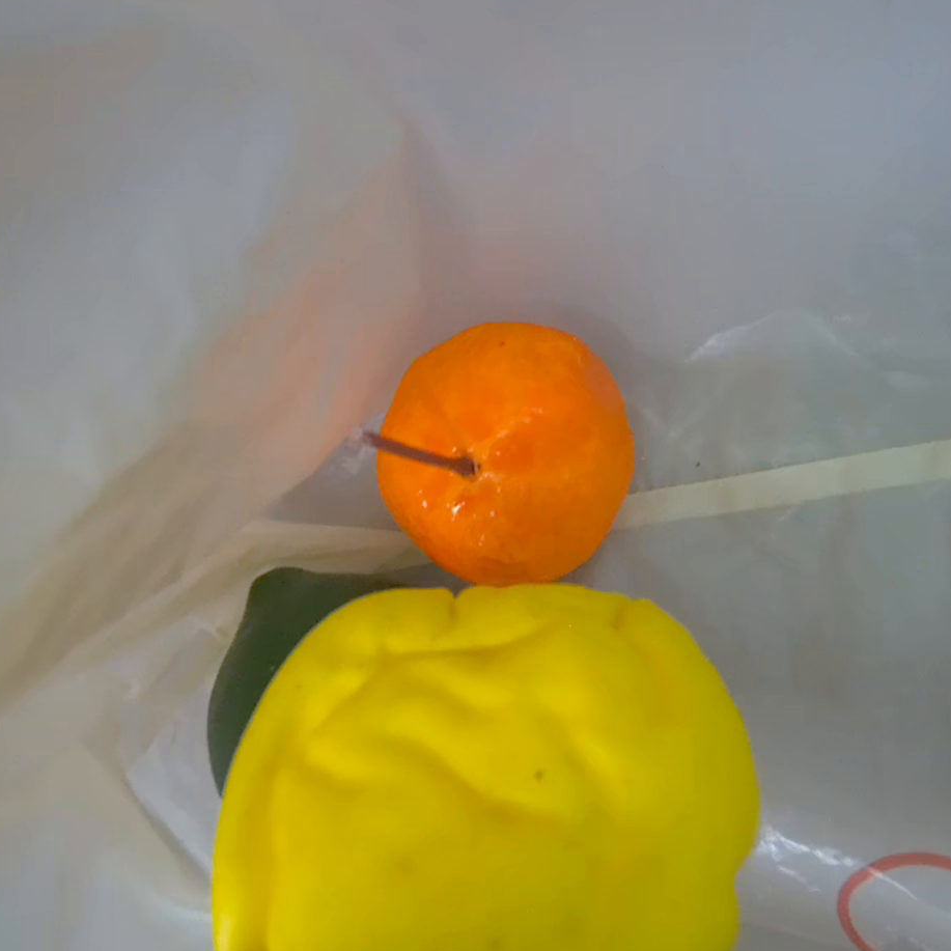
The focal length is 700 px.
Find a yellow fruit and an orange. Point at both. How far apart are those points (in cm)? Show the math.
Yellow fruit: at (481, 811), depth ≈ 7.3 cm
Orange: at (507, 453), depth ≈ 15.7 cm
Gap in the image plane ≈ 4.7 cm
Depth gap = 15.7 - 7.3 = 8.4 cm
Distance = sqrt(gap in the image plane^2 + depth gap^2) = sqrt(4.7^2 + 8.4^2) = 9.6 cm
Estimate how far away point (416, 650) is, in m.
0.09
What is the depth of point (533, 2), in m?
0.20
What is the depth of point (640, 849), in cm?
7.3
